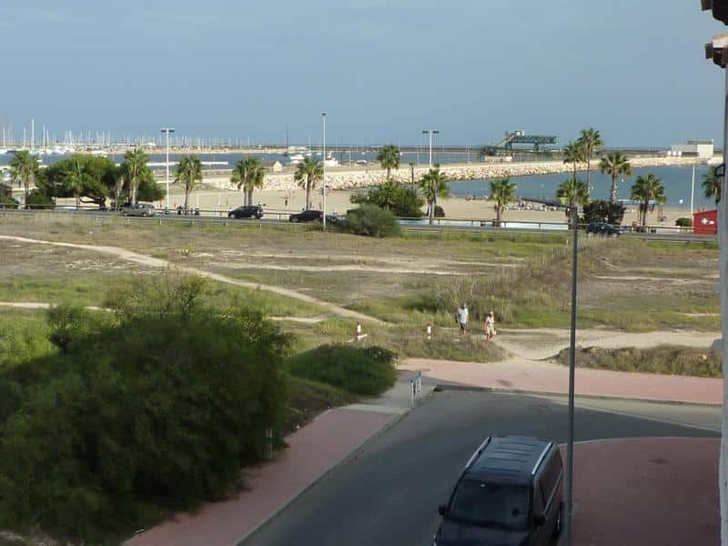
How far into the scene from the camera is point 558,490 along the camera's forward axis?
51.9 feet

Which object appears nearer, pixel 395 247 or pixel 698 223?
pixel 698 223

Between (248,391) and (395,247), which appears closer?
(248,391)

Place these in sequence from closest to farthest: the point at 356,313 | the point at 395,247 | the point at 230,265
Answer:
the point at 356,313, the point at 230,265, the point at 395,247

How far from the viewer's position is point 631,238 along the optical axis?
68.2m

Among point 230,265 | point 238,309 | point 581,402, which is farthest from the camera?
point 230,265

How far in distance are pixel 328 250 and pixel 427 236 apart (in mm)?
11798

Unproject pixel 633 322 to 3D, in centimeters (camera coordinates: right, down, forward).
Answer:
(1021, 188, 3772)

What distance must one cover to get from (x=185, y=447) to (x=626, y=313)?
26.6 m

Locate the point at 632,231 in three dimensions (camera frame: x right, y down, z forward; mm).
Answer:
(20551, -3164, 76188)

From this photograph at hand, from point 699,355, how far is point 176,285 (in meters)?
15.6

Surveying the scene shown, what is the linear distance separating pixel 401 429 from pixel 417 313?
16174 millimetres

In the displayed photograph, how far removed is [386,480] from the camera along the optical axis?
19.1 m

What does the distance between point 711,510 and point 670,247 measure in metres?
51.1

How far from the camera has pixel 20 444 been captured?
14820 millimetres

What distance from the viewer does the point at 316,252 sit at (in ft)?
201

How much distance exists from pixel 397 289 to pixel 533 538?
32593 mm

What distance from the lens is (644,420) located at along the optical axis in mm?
23828

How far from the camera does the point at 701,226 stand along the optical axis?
15.5 m

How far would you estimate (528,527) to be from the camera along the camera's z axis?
1385cm

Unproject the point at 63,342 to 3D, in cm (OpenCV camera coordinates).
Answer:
(-587, 136, 1947)

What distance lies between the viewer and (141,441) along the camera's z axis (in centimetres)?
1605

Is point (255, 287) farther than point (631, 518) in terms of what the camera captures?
Yes
